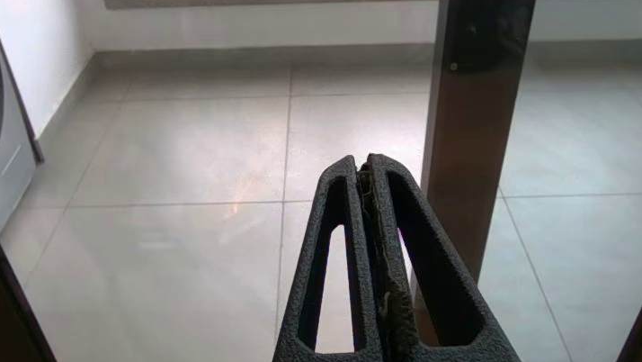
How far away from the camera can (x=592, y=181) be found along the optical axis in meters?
0.686

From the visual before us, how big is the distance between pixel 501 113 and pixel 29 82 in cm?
50.7

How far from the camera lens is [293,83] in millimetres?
616

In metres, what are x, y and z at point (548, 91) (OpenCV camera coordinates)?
(0.241, -0.094, 0.616)

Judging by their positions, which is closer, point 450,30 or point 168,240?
point 450,30

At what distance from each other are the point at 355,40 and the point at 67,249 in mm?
466

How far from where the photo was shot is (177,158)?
66.7 cm

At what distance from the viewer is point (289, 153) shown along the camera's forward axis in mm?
670

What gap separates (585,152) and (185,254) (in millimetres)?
514

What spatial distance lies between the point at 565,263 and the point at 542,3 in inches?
14.53

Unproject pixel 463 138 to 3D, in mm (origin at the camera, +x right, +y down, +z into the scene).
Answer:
(160, -47, 650)

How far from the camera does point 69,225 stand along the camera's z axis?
0.730 m

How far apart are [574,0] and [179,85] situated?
0.403 m

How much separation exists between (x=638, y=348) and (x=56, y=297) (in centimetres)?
84.6

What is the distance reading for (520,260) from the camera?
767 mm

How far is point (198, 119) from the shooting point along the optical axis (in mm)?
637

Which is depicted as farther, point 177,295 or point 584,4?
point 177,295

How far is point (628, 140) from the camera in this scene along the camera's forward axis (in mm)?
650

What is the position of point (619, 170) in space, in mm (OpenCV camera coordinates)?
(350, -11, 675)

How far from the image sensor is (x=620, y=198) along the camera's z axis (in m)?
0.701

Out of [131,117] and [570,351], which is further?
[570,351]
